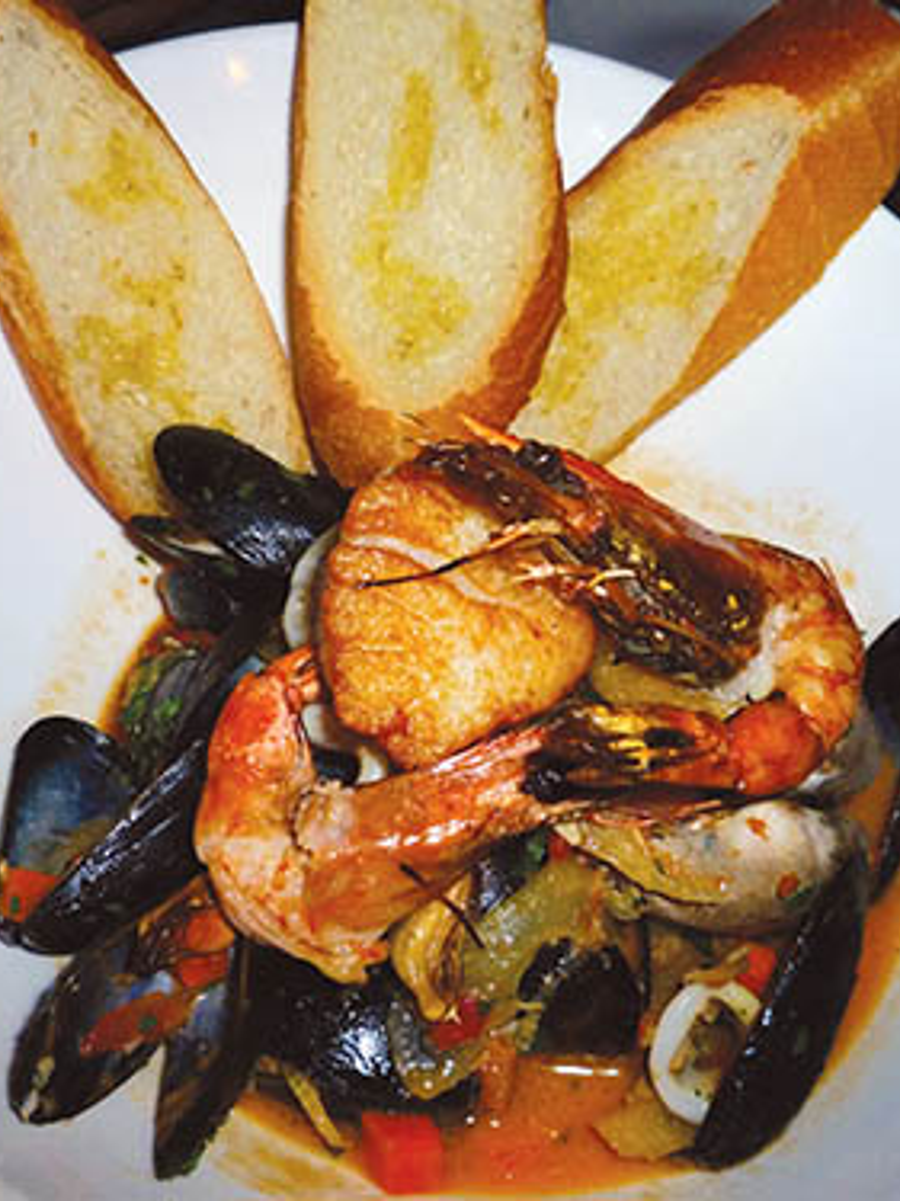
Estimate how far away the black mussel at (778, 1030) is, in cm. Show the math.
Edges: (867, 857), (721, 1168)
Actual size ~ 6.7 cm
Size in pixels = sqrt((867 - 721)**2 + (1168 - 857)**2) = 344 px
Focal length ~ 1290 px
Distance = focal length * actual size / size in pixels = 1290 * 6.7 / 344 = 25.1 cm
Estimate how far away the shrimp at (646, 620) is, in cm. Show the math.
Edges: (415, 463), (861, 666)
Actual size ~ 9.9 cm
Size in pixels = sqrt((861 - 415)**2 + (666 - 463)**2) = 490 px
Distance = focal length * actual size / size in pixels = 1290 * 9.9 / 490 = 26.1 cm
